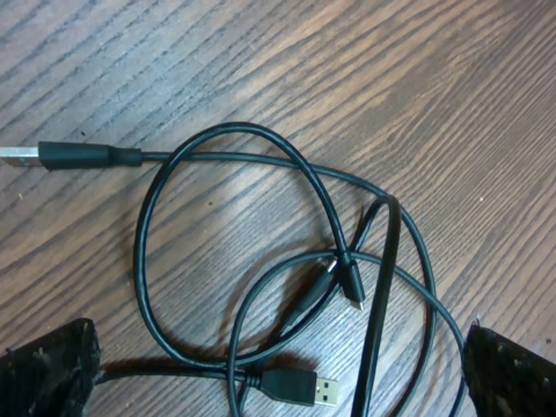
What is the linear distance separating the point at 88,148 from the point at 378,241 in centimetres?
14.8

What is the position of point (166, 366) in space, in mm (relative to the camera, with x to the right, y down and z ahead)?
(-53, 75, 180)

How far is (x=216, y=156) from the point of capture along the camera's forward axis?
0.174m

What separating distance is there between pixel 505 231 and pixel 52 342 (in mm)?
247

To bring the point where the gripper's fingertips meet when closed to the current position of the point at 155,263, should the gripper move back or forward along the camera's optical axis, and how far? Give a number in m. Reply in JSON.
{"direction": "forward", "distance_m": 0.079}

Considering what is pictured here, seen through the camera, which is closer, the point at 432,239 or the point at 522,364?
the point at 522,364

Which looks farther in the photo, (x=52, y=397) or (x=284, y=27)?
(x=284, y=27)

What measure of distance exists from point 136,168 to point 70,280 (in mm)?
56

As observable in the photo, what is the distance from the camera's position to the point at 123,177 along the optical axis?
167 mm

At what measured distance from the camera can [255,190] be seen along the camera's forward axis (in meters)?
0.184

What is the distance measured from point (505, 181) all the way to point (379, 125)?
0.096m

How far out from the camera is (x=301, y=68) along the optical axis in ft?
0.606

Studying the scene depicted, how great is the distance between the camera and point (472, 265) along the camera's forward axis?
0.229 m

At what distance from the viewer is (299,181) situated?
0.190 metres

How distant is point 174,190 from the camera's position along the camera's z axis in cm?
17.3

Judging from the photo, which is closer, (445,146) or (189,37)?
(189,37)

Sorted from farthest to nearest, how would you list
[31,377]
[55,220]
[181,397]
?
[181,397] → [55,220] → [31,377]

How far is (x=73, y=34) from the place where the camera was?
15.6 cm

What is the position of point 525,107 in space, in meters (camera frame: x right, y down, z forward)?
(0.154, -0.063, 0.228)

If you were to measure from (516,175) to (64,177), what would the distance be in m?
0.250

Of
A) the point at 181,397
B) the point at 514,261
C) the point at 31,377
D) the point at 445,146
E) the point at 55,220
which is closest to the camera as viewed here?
the point at 31,377

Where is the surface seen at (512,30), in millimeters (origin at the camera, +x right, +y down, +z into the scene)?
(140, -106, 220)

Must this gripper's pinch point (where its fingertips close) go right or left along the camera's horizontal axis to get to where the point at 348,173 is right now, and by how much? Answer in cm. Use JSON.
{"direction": "right", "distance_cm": 3.5}

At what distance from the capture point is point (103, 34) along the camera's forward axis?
0.159 meters

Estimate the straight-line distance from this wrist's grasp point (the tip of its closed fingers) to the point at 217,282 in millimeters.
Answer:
94

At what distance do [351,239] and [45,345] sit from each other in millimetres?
154

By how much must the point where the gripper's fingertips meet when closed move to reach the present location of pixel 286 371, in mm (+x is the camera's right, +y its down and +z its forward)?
(3, 47, 92)
